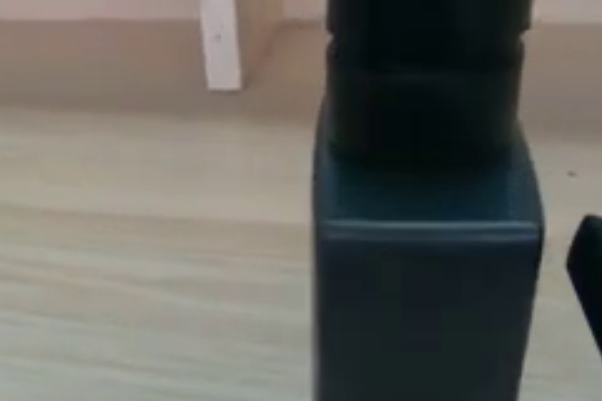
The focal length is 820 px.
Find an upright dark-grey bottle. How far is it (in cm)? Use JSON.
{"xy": [427, 332], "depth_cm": 12.4}
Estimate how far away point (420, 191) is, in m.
0.120
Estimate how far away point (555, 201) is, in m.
0.304
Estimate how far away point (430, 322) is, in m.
0.123
